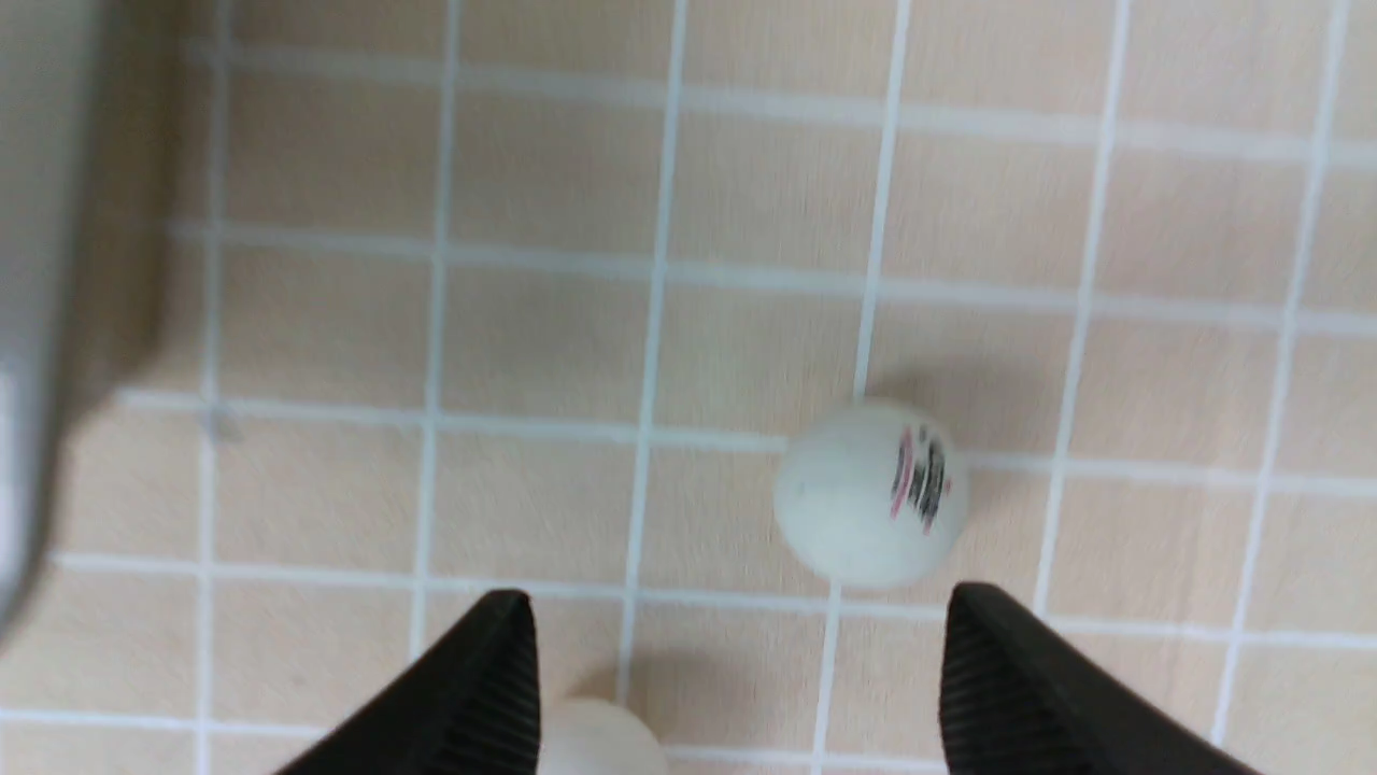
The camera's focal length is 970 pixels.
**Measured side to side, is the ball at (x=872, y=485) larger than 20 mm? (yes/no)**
yes

